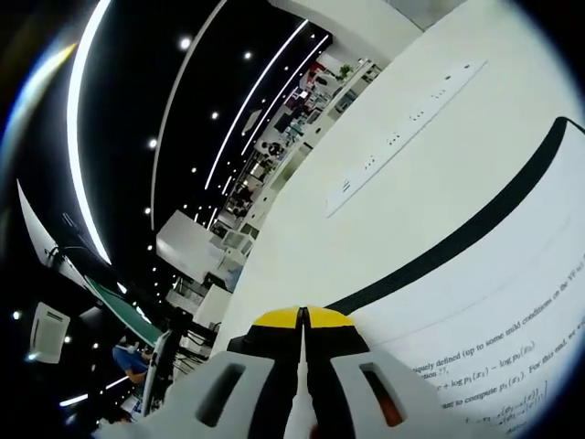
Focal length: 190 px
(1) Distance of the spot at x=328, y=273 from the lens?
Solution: Approx. 15.7cm.
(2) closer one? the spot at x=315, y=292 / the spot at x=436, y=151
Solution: The spot at x=436, y=151.
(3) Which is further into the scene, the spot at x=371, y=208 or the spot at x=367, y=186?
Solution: The spot at x=367, y=186.
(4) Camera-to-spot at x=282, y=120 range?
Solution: Approx. 511.4cm.
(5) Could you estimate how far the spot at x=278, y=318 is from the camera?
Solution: Approx. 8.9cm.
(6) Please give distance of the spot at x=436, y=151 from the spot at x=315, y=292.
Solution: Approx. 14.8cm.
